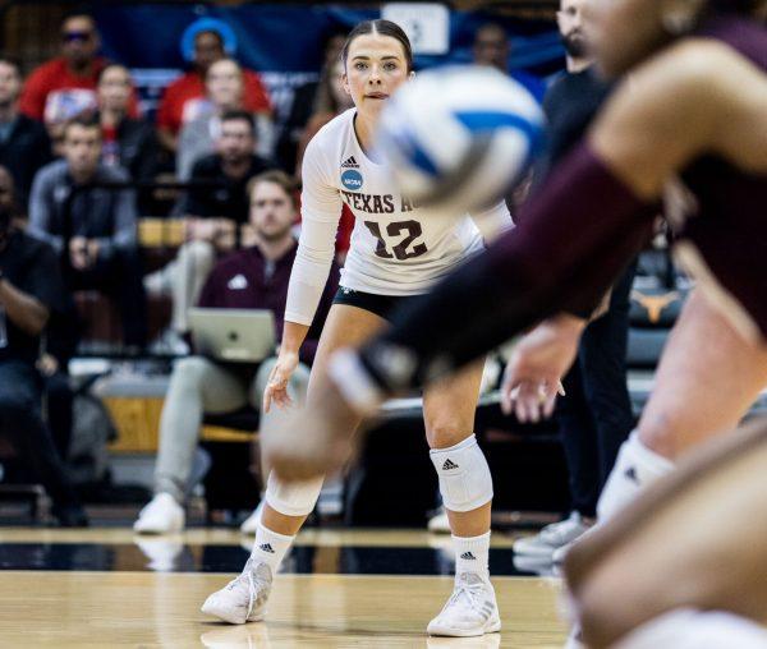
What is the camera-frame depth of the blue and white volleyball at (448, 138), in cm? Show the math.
Edges: (374, 138), (543, 138)
Physical span parallel to the image plane ~ 24.5 cm
Span in the image = 543 - 374 = 169 px
Focal length ~ 2770 px
Depth = focal length * physical span / span in the image = 2770 * 24.5 / 169 = 401.6 cm
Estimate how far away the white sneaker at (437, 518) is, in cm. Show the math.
Edges: (441, 506), (441, 534)
Physical span parallel to the image plane ~ 13.7 cm
Span in the image = 534 - 506 = 28 px
Depth = focal length * physical span / span in the image = 2770 * 13.7 / 28 = 1355.3 cm
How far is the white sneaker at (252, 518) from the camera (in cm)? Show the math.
Edges: (264, 501), (239, 531)
Physical span parallel to the image plane ~ 18.1 cm
Span in the image = sqrt((264 - 239)**2 + (531 - 501)**2) = 39 px
Depth = focal length * physical span / span in the image = 2770 * 18.1 / 39 = 1285.6 cm
